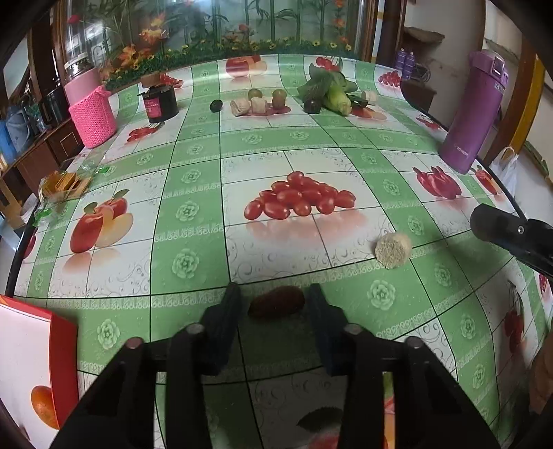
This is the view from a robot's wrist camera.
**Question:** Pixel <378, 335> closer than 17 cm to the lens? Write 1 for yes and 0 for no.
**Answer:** 1

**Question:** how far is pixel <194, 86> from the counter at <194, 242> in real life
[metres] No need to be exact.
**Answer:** 0.40 m

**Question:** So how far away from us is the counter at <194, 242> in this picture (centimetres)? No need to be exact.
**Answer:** 15 cm

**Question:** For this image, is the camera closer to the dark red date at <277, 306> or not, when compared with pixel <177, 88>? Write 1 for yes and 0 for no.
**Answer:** 1

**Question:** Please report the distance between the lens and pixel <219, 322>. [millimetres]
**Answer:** 85 mm

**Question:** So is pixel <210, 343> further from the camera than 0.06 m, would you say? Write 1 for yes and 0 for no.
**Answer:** 1

